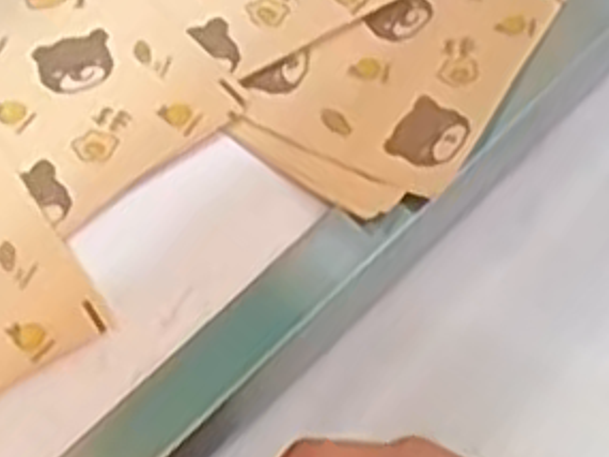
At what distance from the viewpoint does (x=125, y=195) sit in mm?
541

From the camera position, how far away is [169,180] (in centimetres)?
54.6

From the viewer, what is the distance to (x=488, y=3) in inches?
23.57

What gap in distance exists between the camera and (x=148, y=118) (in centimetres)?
55.6

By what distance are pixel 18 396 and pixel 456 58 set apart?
0.250 meters

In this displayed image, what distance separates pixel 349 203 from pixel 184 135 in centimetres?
8.1

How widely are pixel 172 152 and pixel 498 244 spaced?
0.197 metres

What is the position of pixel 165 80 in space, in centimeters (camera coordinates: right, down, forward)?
(-6.3, -6.7, 56.5)

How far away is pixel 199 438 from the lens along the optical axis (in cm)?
59.6

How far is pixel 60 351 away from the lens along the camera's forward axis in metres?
0.502

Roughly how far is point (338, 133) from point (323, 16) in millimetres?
65

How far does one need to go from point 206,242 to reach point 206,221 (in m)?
0.010

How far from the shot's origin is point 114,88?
0.563m

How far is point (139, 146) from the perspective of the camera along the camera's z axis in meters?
0.550

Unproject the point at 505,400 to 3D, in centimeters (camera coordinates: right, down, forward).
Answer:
(10.1, 8.6, 63.3)

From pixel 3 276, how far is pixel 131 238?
0.182 ft

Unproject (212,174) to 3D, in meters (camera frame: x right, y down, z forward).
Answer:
(-0.040, -0.024, 0.548)

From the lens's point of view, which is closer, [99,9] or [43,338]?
[43,338]

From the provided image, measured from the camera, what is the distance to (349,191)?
21.26 inches
